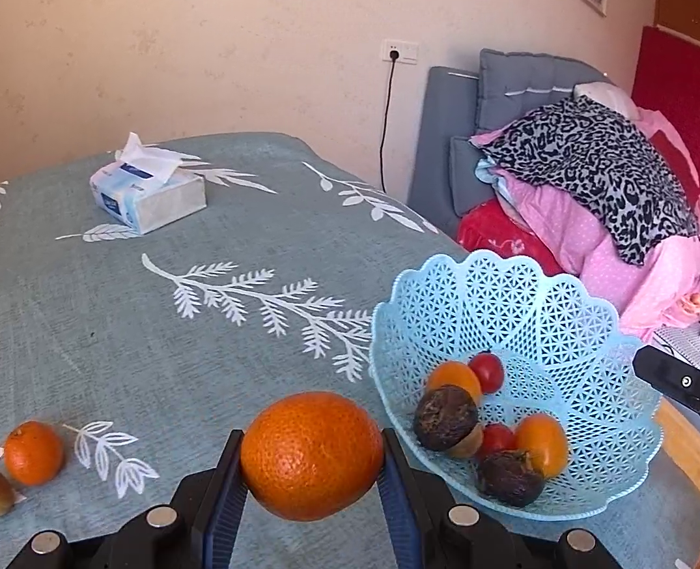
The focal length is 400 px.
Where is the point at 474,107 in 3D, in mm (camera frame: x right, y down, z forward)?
(538, -766, 1546)

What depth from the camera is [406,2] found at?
1.27m

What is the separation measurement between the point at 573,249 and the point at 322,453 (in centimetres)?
135.5

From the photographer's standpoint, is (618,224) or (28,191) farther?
(618,224)

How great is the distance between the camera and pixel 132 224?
1.261 ft

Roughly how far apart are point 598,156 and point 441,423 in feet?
4.59

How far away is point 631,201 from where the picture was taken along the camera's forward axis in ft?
3.33

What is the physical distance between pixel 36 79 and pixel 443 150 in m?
1.48

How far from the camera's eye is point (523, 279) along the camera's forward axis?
318 mm

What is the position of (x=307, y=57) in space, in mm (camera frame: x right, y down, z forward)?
(-124, -778, 1209)

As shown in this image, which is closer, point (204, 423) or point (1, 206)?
point (204, 423)

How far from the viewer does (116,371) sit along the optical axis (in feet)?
0.80

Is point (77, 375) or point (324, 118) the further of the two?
point (324, 118)

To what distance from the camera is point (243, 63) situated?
110.4 cm

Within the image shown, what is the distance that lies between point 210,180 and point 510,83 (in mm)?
1430

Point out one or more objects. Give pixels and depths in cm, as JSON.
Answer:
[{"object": "basket", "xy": [532, 298], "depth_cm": 31.6}, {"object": "cloth", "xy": [89, 324], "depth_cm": 27.4}]

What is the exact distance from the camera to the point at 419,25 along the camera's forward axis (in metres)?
1.35

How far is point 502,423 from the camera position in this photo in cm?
23.2
